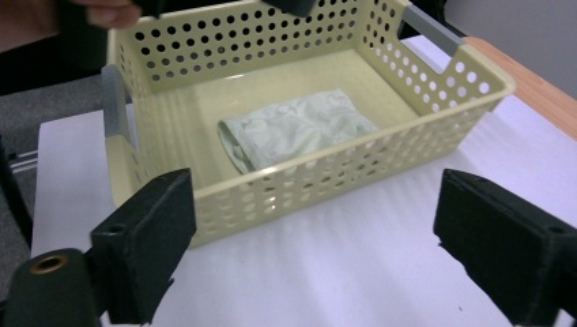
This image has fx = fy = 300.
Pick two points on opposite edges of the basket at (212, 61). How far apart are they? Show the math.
True size: about 29.7 cm
Edge pixels: (107, 143), (503, 72)
Size in the image = sqrt((503 - 107)^2 + (143 - 72)^2) = 402 px
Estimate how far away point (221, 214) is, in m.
0.20
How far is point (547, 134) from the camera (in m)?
0.31
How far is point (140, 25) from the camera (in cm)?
27.4
